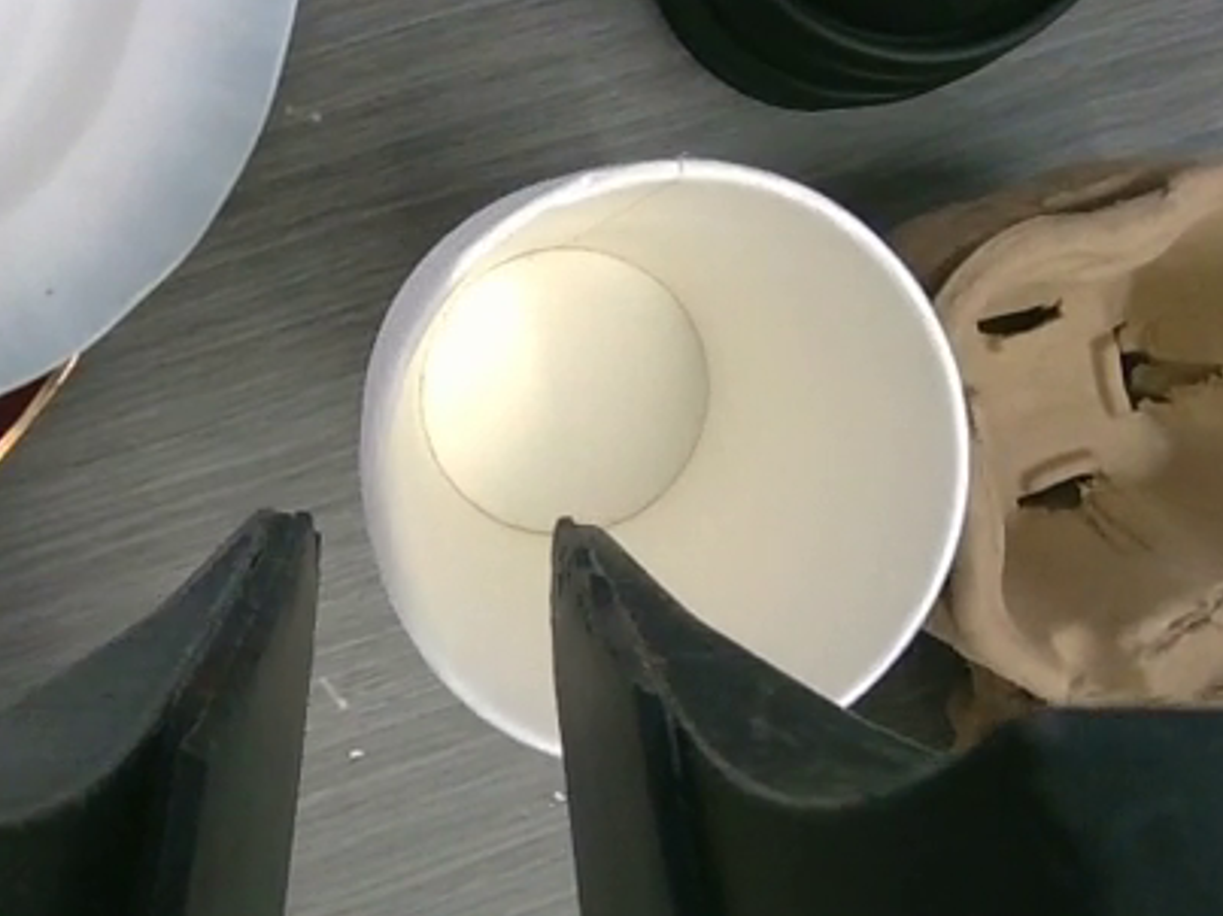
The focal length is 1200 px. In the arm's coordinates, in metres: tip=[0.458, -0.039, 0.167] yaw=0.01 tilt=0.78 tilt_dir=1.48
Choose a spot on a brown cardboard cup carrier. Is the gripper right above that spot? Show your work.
Brown cardboard cup carrier: at (1169, 332)
Where the gripper would land: (413, 495)
Error right in the image ≈ 0.179 m
Error up in the image ≈ 0.018 m
Image right, in the arm's axes = (cos(yaw), sin(yaw)) = (cos(0.01), sin(0.01)) = (1.000, 0.010)
Image up, in the arm's axes = (-sin(yaw), cos(yaw)) = (-0.010, 1.000)
Move = error right × image right + error up × image up = 0.179 × (1.000, 0.010) + 0.018 × (-0.010, 1.000) = (0.179, 0.020) m
Goal = tip + move = (0.458, -0.039) + (0.179, 0.020) = (0.637, -0.019) m
Distance to move = √(0.179² + 0.020²) = 0.180 m
Lined up (within 0.02 m)? 0.180 ≥ 0.02, so no
